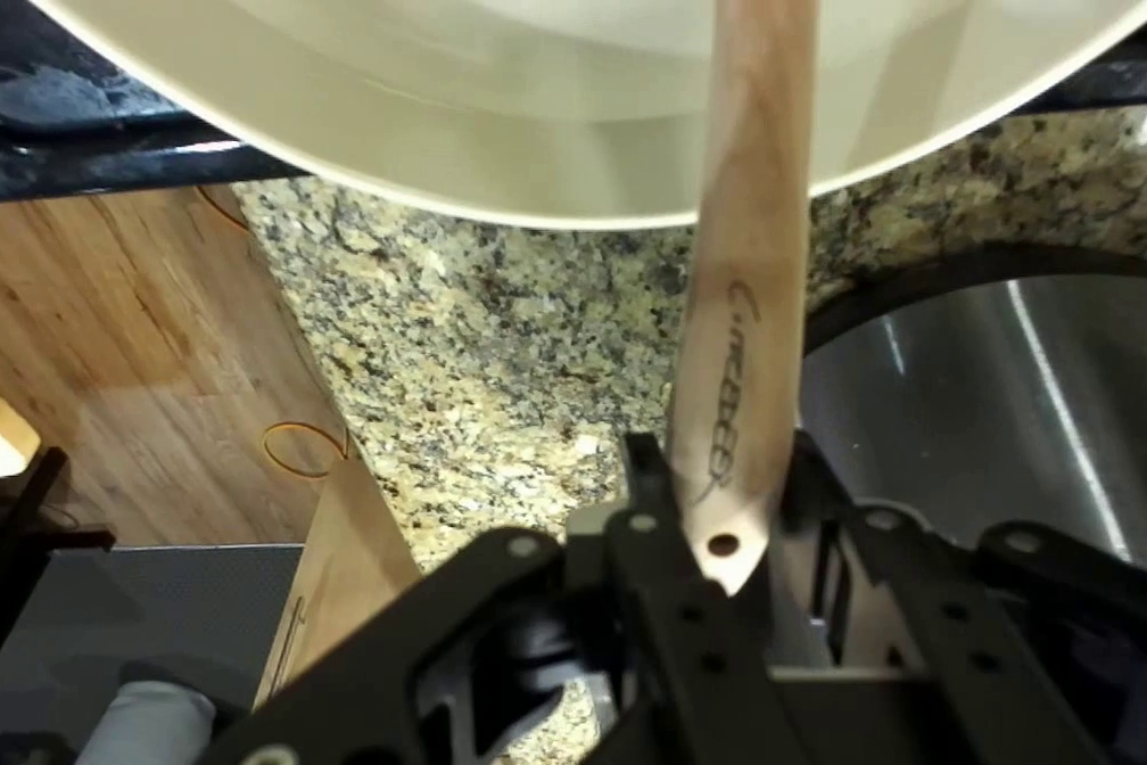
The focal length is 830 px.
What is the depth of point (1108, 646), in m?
0.11
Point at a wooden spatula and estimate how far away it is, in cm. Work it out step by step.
Position in the image: (734, 388)
Edges: (688, 287), (803, 300)
Span in the image = √((803 - 688)² + (300 - 287)²) = 116 px
Actual span ≈ 2.0 cm
Distance = focal length × actual span / span in the image = 830 × 2.0 / 116 = 14.3 cm
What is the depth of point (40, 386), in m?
1.82
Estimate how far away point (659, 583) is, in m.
0.10
